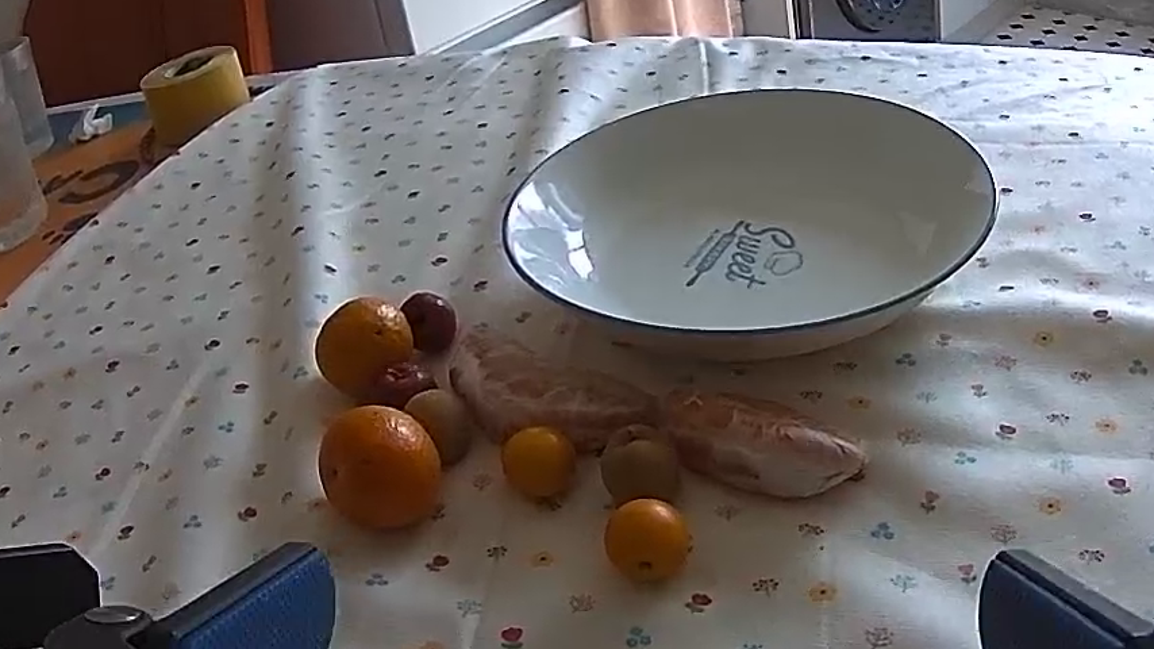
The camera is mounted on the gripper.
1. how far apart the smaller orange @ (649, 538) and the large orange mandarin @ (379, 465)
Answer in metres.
0.093 m
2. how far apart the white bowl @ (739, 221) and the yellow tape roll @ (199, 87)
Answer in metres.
0.451 m
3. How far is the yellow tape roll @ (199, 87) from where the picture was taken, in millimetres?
681 mm
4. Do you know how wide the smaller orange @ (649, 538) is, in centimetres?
2.6 cm
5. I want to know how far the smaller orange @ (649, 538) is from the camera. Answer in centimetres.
29.5 cm
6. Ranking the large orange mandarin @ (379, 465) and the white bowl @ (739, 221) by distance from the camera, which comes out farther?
the white bowl
